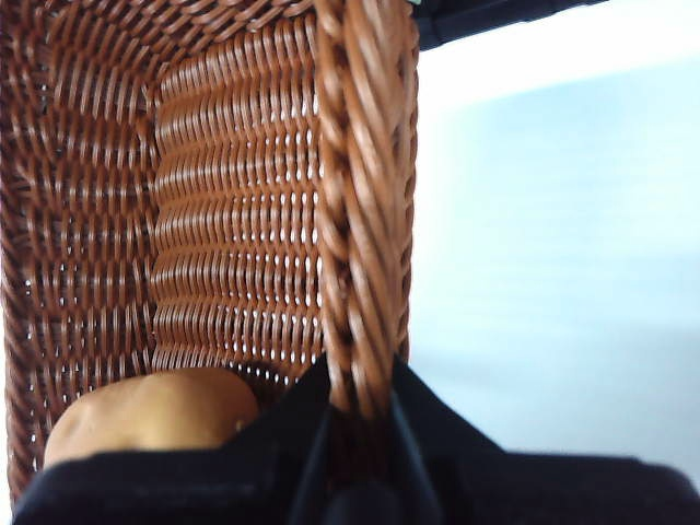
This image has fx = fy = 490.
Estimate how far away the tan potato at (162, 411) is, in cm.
17.4
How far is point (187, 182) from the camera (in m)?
0.22
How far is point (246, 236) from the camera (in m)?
0.20
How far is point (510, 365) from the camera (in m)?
0.29
